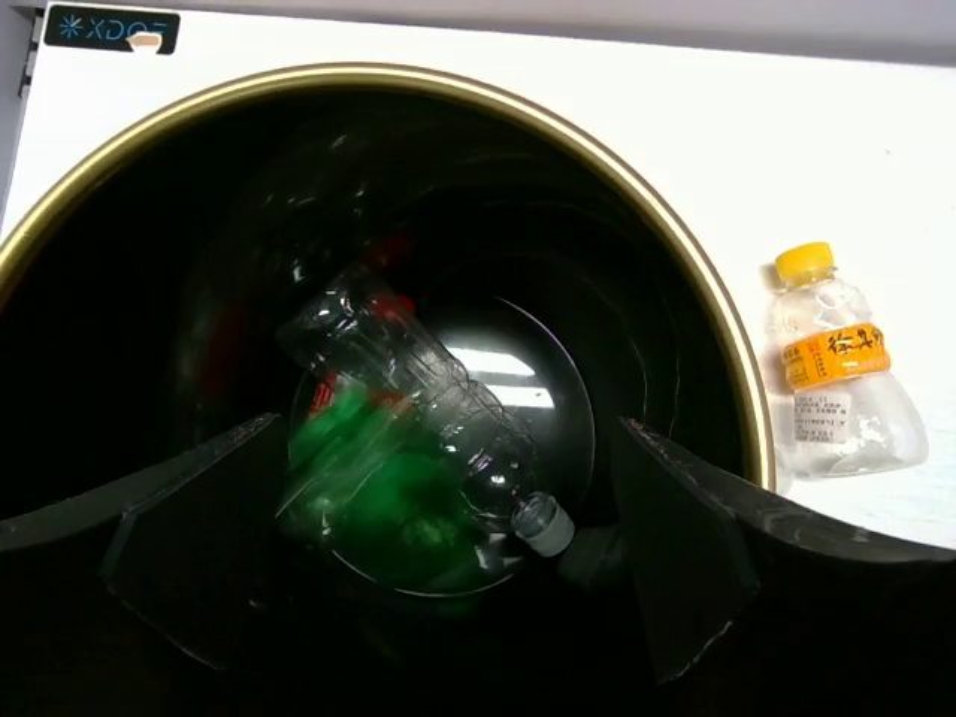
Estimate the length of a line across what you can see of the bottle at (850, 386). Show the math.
Actual size ≈ 12.4 cm
Edge pixels: (845, 284), (855, 474)
Size in pixels = √((855 - 845)² + (474 - 284)²) = 190 px
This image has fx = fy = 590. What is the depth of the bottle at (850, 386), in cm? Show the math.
Depth = focal length · actual size / size in pixels = 590 · 12.4 / 190 = 38.5 cm
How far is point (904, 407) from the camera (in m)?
0.363
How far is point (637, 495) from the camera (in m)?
0.125
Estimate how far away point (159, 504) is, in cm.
9.0
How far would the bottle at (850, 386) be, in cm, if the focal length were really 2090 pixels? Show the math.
Depth = focal length · actual size / size in pixels = 2090 · 12.4 / 190 = 136.4 cm
